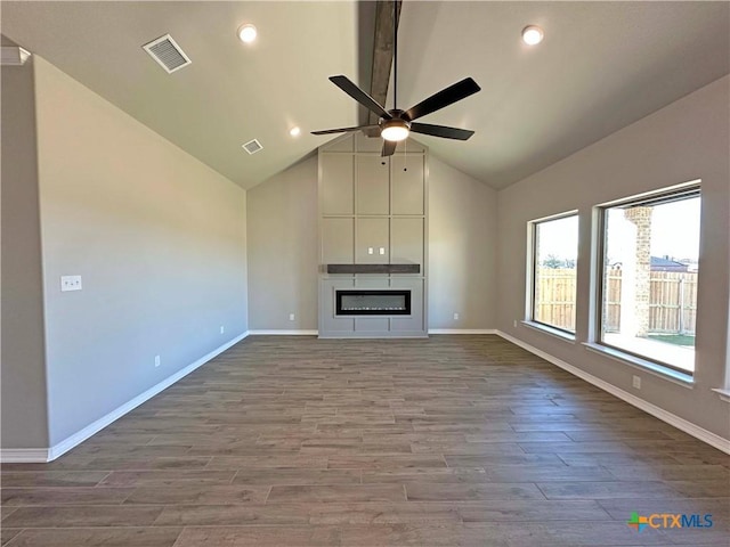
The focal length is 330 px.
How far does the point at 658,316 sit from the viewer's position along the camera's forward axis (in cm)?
320

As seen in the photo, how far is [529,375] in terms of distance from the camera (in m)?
4.12

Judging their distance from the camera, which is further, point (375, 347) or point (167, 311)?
point (375, 347)

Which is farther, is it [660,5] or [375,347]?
[375,347]

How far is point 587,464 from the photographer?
2291 mm

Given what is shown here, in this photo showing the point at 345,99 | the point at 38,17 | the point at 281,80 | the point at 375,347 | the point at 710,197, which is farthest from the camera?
the point at 375,347

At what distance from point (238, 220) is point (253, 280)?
121cm

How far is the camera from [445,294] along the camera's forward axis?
6.61m

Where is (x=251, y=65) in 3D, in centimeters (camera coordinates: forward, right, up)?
(315, -108, 198)

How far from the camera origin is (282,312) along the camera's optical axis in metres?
6.55

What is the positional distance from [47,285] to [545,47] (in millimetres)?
4322

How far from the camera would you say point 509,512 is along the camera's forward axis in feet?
6.10

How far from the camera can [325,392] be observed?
3.61 meters

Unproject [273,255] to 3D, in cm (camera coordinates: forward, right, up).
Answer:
(654, -181, 35)

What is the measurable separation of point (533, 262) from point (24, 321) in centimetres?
618

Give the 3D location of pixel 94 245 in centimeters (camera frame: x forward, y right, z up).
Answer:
(273, -223, 23)

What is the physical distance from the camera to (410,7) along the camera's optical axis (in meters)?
2.99

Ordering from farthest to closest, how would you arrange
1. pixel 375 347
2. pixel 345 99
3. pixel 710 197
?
pixel 375 347 → pixel 345 99 → pixel 710 197

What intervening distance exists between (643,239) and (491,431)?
2548mm

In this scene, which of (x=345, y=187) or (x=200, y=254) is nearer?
(x=200, y=254)

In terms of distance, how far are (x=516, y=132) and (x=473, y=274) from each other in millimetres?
2967

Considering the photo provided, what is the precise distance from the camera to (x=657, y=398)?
2998 millimetres

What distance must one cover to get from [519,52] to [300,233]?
4.59 meters
